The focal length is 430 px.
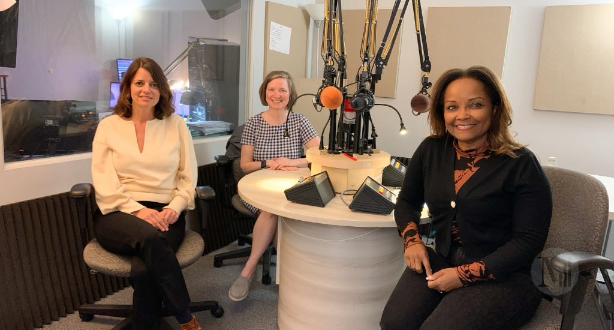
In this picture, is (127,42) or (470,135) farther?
(127,42)

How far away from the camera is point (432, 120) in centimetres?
165

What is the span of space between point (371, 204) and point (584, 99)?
2352 mm

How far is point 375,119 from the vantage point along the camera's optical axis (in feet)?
13.1

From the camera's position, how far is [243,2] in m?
3.43

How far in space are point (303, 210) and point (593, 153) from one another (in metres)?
2.62

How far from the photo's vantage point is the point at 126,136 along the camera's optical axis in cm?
209

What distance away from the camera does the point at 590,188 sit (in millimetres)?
1478

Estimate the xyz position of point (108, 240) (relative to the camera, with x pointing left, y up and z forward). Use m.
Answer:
(0.88, -0.34, 1.88)

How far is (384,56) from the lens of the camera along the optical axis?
1.90 meters

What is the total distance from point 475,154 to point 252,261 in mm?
1426

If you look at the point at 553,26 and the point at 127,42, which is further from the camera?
the point at 553,26

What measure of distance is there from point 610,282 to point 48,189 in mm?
2541

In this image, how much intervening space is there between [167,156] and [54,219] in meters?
0.71

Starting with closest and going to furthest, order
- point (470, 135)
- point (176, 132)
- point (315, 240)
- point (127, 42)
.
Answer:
1. point (470, 135)
2. point (315, 240)
3. point (176, 132)
4. point (127, 42)

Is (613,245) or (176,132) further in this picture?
(613,245)

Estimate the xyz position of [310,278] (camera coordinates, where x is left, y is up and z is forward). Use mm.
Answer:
(-15, -508, 1913)

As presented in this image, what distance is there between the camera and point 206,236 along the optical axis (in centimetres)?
320

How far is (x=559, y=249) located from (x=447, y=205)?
0.42 meters

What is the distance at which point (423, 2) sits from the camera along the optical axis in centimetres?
358

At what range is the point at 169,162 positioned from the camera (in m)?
2.15

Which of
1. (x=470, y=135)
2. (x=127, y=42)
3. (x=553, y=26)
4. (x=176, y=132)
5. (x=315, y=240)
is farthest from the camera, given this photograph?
(x=553, y=26)

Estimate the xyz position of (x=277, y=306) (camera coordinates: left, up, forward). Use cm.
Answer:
(17, -83, 248)
